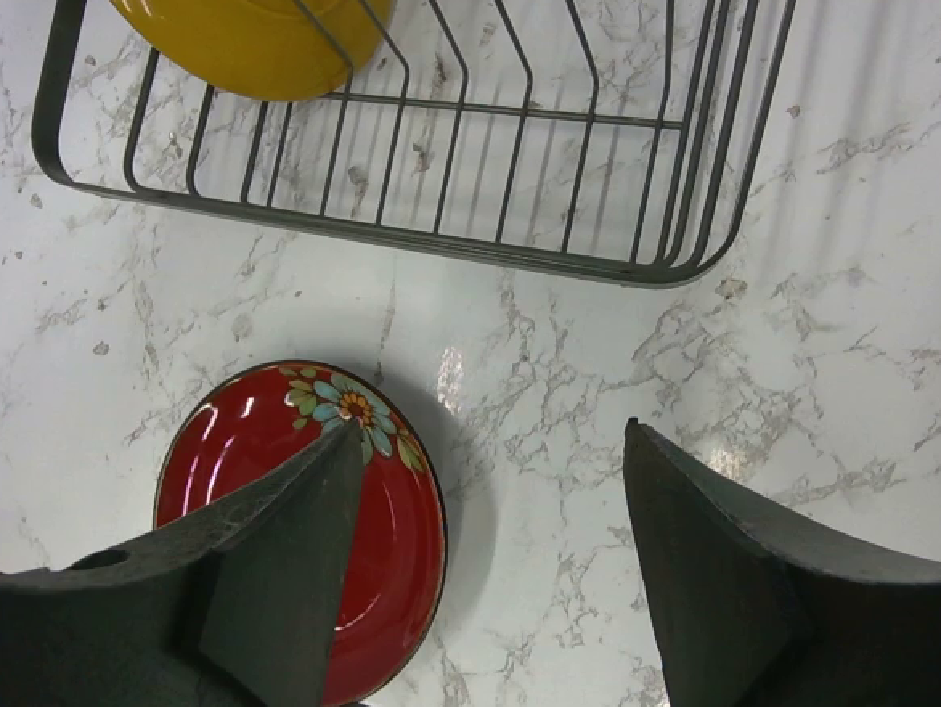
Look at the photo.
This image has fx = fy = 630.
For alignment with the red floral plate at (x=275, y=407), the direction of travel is left.
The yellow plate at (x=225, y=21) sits 0.215 m from the gripper's fingertips.
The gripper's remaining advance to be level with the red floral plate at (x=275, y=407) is 0.097 m.
